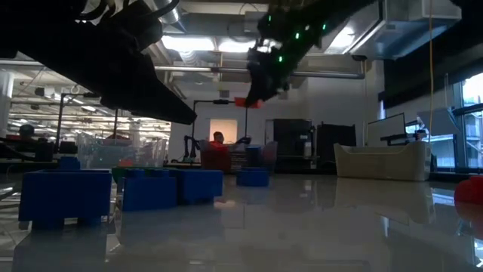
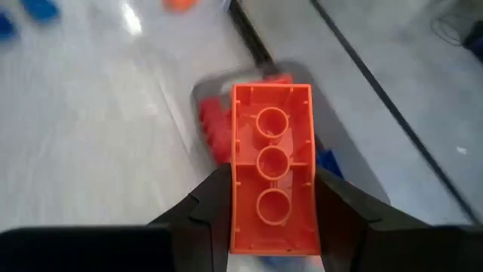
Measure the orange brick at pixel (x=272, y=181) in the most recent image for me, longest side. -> 6.5 cm.
